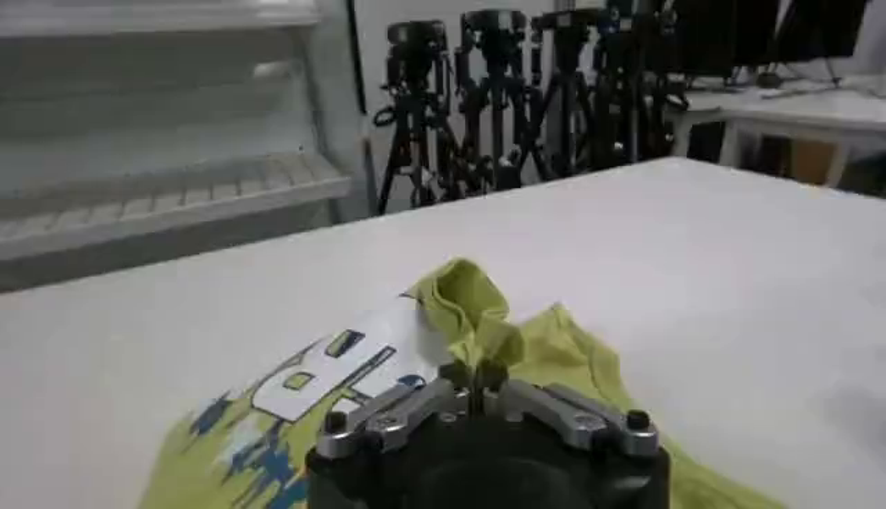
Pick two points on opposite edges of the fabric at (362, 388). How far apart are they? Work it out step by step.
Real size ≈ 29.8 cm
Opposite edges: (163, 447), (576, 325)
Size in the image = √((576 − 163)² + (447 − 325)²) = 431 px
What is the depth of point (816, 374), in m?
0.309
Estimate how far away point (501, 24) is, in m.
1.269
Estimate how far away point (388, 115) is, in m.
1.356
